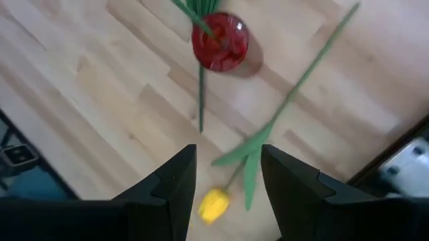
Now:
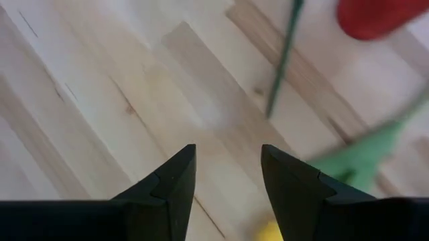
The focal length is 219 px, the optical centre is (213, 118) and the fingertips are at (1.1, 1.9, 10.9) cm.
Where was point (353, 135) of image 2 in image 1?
[250, 134]
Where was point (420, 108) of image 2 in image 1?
[282, 111]
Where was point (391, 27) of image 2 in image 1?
[259, 67]
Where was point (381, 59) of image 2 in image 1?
[258, 87]
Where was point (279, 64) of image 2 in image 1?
[200, 100]
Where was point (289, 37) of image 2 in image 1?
[201, 81]
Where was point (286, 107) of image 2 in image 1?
[210, 124]
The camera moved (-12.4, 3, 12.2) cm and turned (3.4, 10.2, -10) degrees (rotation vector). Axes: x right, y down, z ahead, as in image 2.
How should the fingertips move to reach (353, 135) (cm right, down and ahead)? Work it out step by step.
Same point in image 1: (250, 134)
Lens distortion: small
Without the rotation = (250, 134) rotated by (-3.4, -10.2, 10) degrees = (207, 150)
Shift in x = 207 - 353 = -146 px
Pixels from centre = 207 - 213 = -6 px
Depth = (focal length · move right - pixels from centre · move ahead) / shift = (219 · (-12.4) - (-6) · 12.2) / (-146) = (-2715.6 - (-73.2)) / (-146) = -2642.4 / (-146) = 18.1 cm
Right of the camera ≈ 11.7 cm
Down from the camera ≈ 1.5 cm
Offset = (right, down, depth) - fingertips = (11.7, 1.5, 18.1) - (1.1, 1.9, 10.9) = (10.6, -0.4, 7.2) cm
Between the fingers? no
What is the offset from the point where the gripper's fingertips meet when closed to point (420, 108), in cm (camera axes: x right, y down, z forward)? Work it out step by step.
Same point in image 1: (282, 111)
Lens distortion: small
Without the rotation = (282, 111) rotated by (-3.4, -10.2, 10) degrees = (240, 132)
Shift in x = 240 - 420 = -180 px
Pixels from centre = 240 - 213 = 27 px
Depth = (focal length · move right - pixels from centre · move ahead) / shift = (219 · (-12.4) - 27 · 12.2) / (-180) = (-2715.6 - 329.4) / (-180) = -3045 / (-180) = 16.9 cm
Right of the camera ≈ 16.2 cm
Down from the camera ≈ -0.8 cm
Offset = (right, down, depth) - fingertips = (16.2, -0.8, 16.9) - (1.1, 1.9, 10.9) = (15.1, -2.7, 6.0) cm
Between the fingers? no
